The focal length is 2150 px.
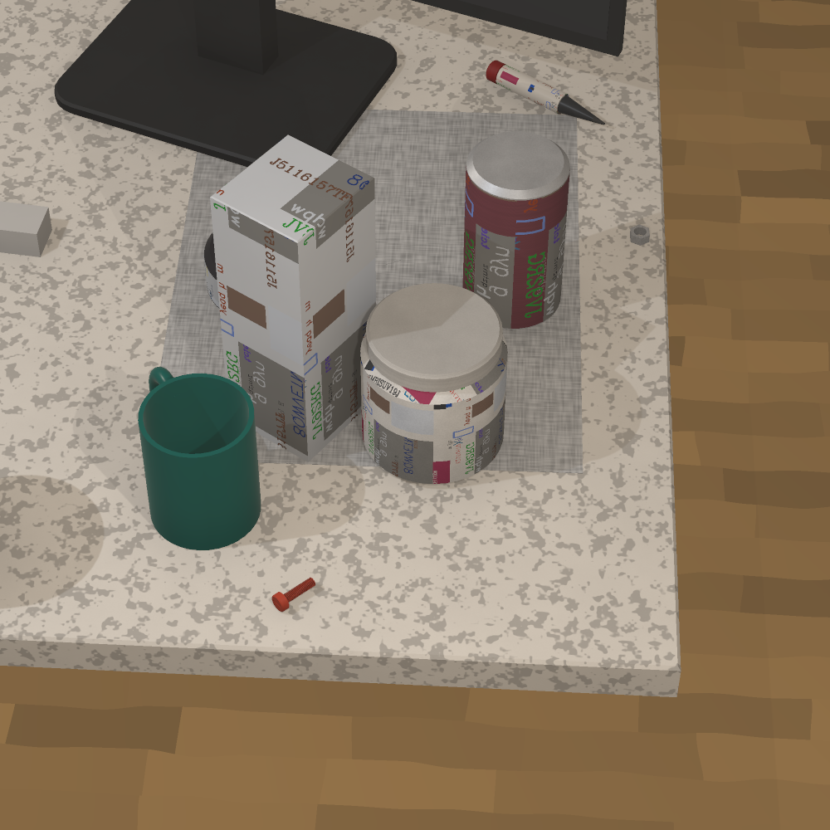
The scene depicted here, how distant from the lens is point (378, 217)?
59.42 inches

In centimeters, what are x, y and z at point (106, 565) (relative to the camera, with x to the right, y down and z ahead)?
(-18.5, 9.1, 129.3)

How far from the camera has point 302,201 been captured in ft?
4.063

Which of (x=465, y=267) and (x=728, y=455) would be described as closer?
(x=465, y=267)

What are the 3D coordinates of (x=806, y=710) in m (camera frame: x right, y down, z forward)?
(0.371, 0.281, 2.042)

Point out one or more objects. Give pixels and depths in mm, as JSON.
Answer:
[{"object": "jar", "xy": [433, 383], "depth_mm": 1271}, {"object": "nut", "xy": [639, 231], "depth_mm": 1497}]

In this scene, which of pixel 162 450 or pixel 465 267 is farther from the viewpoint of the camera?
pixel 465 267

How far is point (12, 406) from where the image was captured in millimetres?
1383

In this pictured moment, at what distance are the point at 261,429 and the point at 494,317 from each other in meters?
0.171

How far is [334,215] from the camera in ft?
4.054

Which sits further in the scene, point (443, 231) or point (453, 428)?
point (443, 231)

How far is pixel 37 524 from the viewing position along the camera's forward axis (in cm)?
131.5

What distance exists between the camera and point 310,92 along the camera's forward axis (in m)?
1.589

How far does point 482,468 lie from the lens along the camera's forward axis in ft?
4.392

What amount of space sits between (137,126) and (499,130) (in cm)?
26.4

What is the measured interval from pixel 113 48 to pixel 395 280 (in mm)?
325

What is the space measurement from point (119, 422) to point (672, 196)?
1.303 metres

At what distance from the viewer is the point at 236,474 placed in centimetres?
126.5
